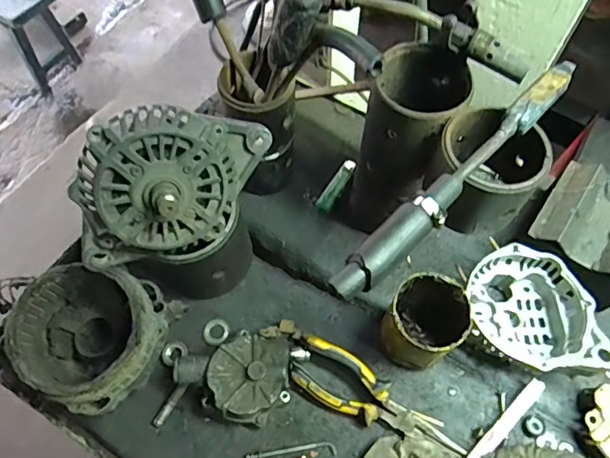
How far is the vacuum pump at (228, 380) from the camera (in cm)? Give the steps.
Edges: (153, 425), (291, 343)
True span across the line of sight ≈ 16.7 cm
Span in the image = sqrt((291 - 153)^2 + (425 - 343)^2) = 161 px
Focal length ≈ 500 px
Distance = focal length * true span / span in the image = 500 * 16.7 / 161 = 51.9 cm
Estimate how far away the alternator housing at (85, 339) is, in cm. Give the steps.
Edges: (4, 331), (168, 331)
True span across the line of sight ≈ 16.4 cm
Span in the image = 168 - 4 = 164 px
Distance = focal length * true span / span in the image = 500 * 16.4 / 164 = 50.0 cm
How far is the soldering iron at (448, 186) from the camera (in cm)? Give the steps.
Edges: (334, 291), (574, 69)
True span across the line of sight ≈ 25.0 cm
Span in the image = sqrt((574 - 334)^2 + (291 - 69)^2) = 327 px
Distance = focal length * true span / span in the image = 500 * 25.0 / 327 = 38.2 cm
